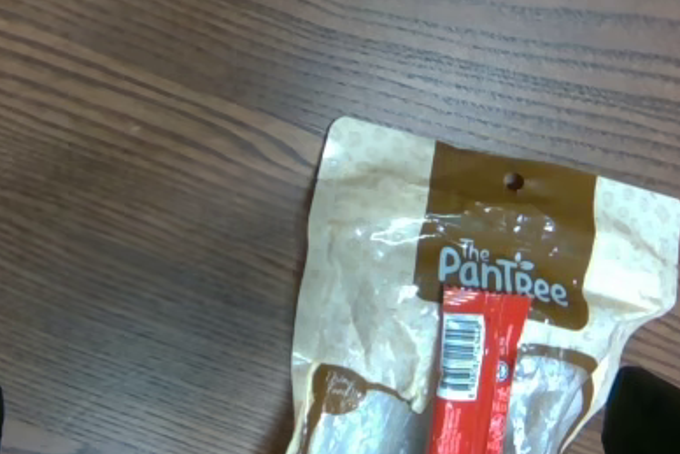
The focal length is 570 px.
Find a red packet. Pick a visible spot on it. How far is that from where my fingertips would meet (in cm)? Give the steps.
Where the fingertips would meet: pixel (288, 399), depth ≈ 9.5 cm
Red packet: pixel (481, 316), depth ≈ 21.3 cm
Ahead = object depth − fingertip depth = 21.3 − 9.5 = 11.8 cm
Right of the fingertips ≈ 7.1 cm
Down from the fingertips ≈ 1.1 cm
Distance = √(ahead² + right² + down²) = √(11.8² + 7.1² + 1.1²) = 13.8 cm
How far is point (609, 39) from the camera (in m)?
0.231
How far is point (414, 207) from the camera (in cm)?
22.3
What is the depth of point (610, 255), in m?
0.228
